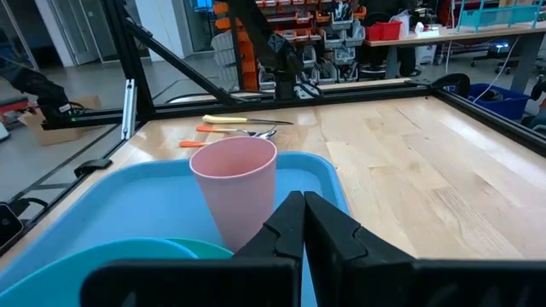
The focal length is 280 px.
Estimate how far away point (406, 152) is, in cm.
43.5
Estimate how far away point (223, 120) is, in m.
0.607
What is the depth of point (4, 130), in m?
2.834
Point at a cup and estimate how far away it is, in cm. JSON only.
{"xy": [234, 165], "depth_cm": 28.7}
